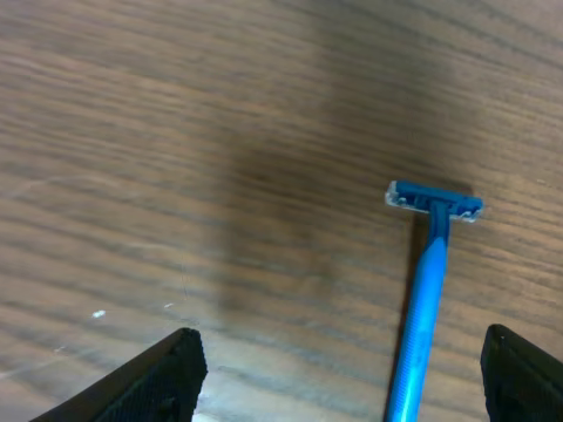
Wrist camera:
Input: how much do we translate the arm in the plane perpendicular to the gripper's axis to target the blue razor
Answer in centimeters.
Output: 5.1 centimeters to the right, then 0.1 centimeters up
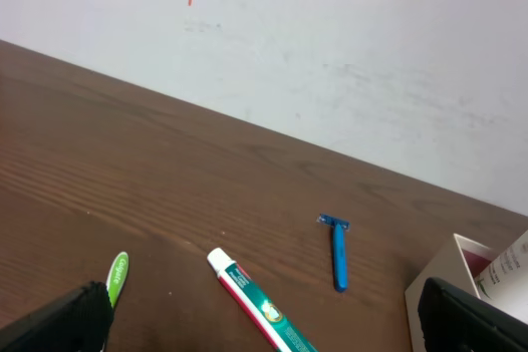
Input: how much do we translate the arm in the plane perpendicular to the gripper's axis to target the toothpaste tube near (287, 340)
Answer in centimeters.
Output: 2.4 centimeters to the right, then 15.0 centimeters down
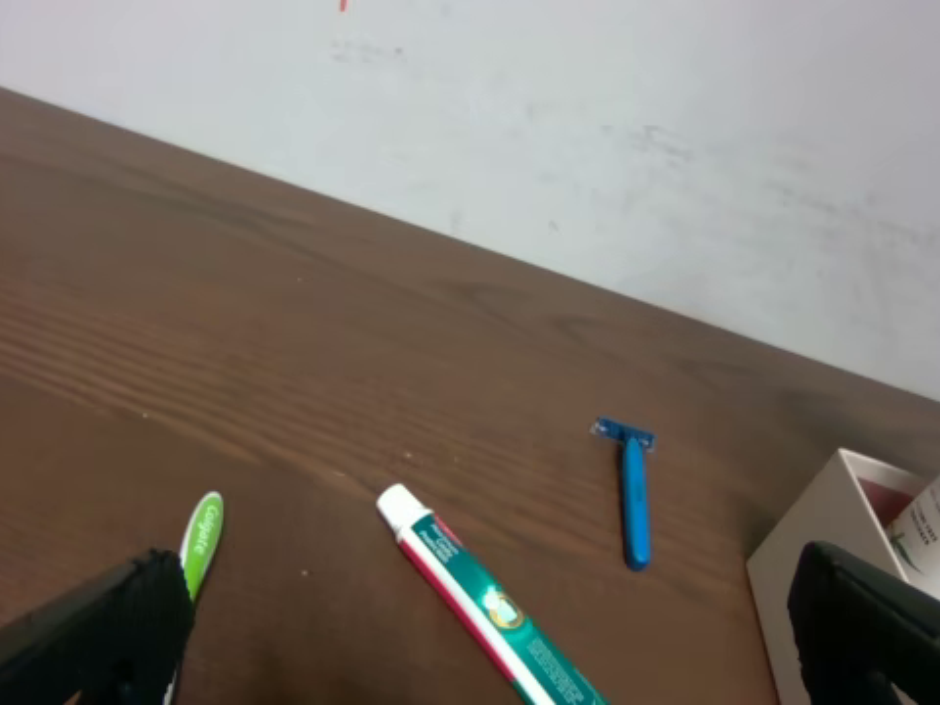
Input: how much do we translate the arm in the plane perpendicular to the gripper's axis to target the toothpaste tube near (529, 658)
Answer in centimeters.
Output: 2.2 centimeters to the right, then 14.9 centimeters down
